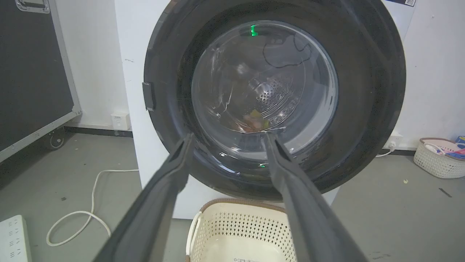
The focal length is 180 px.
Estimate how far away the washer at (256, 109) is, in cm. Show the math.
True size: about 56.9 cm
Edge pixels: (129, 109), (400, 109)
Size in the image = 400 - 129 = 271 px
Distance from the camera = focal length * true size / size in the image = 180 * 56.9 / 271 = 37.8 cm
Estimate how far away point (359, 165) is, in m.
0.370
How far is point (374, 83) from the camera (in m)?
0.339
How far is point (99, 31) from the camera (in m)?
0.839
